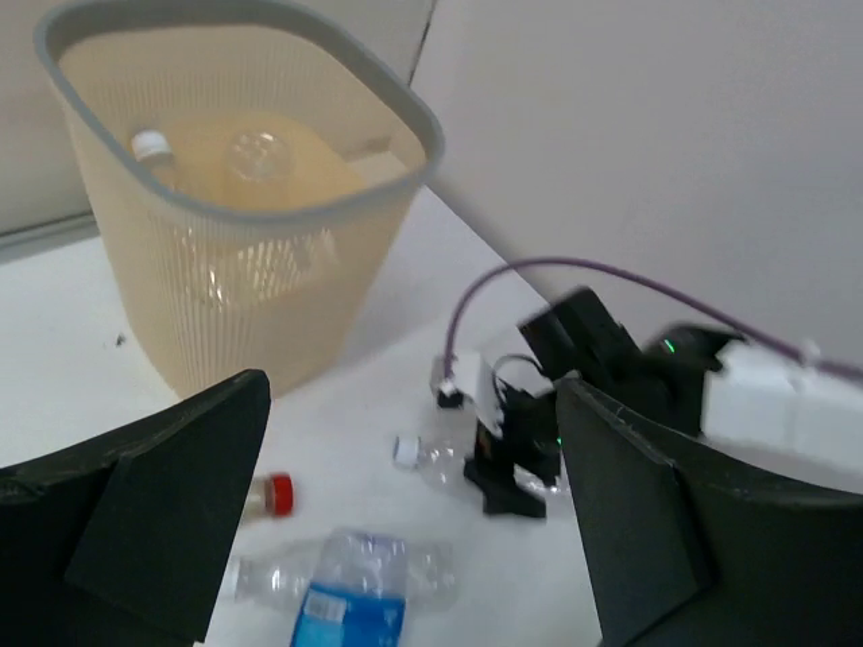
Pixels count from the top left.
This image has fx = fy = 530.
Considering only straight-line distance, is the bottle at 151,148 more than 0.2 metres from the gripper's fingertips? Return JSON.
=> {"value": true}
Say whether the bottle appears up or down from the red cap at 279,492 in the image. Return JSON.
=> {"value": "up"}
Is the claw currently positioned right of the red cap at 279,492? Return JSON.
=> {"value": true}
